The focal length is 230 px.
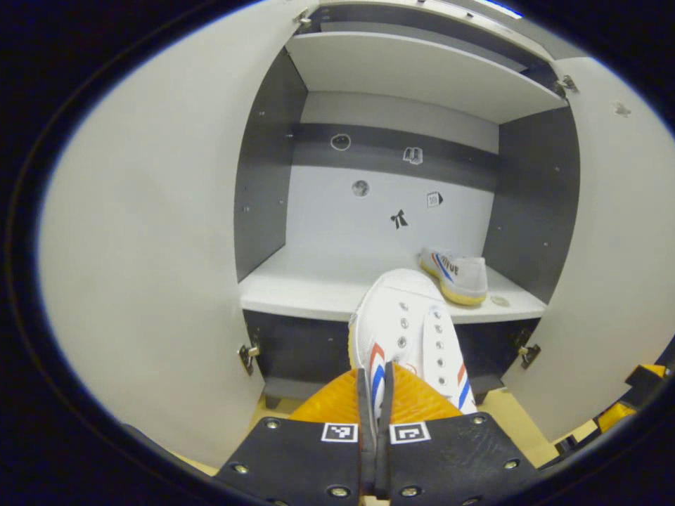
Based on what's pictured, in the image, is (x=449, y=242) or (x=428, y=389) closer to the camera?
(x=428, y=389)

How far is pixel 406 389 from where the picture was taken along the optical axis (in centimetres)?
9.3

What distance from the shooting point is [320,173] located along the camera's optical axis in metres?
0.293

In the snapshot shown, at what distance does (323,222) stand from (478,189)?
24.5 cm

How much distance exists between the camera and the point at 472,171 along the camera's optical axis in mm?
275

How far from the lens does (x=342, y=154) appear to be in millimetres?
283

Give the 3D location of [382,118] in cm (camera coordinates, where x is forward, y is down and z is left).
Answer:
(25.9, -21.6, -5.4)

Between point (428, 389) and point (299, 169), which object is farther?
point (299, 169)

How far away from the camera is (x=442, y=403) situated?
76 mm

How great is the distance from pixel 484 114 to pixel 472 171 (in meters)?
0.119

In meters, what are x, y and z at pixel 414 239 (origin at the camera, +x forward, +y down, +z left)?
(0.318, -0.022, -0.113)

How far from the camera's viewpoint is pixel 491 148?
0.258 metres

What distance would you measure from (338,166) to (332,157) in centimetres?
1.7

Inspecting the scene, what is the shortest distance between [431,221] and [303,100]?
0.907 ft

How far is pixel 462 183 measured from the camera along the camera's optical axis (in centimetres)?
28.4

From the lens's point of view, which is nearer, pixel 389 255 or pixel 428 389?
pixel 428 389

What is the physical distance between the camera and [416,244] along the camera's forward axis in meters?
0.319

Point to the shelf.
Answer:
(317, 288)
